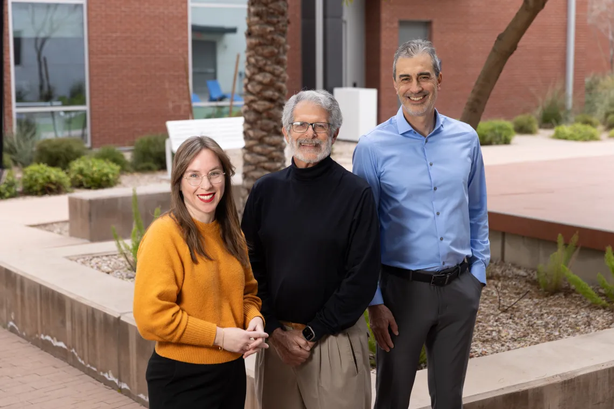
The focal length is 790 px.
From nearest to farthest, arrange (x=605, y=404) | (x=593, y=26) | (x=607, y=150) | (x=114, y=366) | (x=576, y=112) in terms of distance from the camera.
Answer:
(x=605, y=404)
(x=114, y=366)
(x=607, y=150)
(x=576, y=112)
(x=593, y=26)

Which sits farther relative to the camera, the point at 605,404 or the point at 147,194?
the point at 147,194

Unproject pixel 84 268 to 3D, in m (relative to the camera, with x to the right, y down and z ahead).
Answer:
(-1.78, 0.51, 6.30)

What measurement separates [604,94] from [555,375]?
69.6ft

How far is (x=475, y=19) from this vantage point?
75.7 feet

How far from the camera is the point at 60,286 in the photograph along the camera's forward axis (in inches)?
222

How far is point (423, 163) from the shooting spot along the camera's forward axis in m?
3.03

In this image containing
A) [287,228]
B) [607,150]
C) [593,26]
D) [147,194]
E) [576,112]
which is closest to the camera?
[287,228]

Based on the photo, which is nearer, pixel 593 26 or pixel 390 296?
pixel 390 296

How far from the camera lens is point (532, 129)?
2131 centimetres

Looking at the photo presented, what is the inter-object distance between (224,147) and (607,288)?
28.4ft

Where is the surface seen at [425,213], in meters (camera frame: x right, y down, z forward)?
(0.45, 0.04, 3.02)

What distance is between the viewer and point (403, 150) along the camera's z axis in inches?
120

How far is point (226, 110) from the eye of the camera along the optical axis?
1941 cm

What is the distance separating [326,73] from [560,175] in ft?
33.1

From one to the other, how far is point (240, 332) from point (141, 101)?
16.3 metres

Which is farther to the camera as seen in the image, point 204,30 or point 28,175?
point 204,30

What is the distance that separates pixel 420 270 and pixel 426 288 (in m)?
0.07

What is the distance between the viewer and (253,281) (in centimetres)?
285

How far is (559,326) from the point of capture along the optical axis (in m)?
5.45

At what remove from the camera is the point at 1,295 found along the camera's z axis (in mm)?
6402

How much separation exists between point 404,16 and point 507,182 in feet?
39.5

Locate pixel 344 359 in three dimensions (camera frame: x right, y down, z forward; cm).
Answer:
(13, 56, 283)
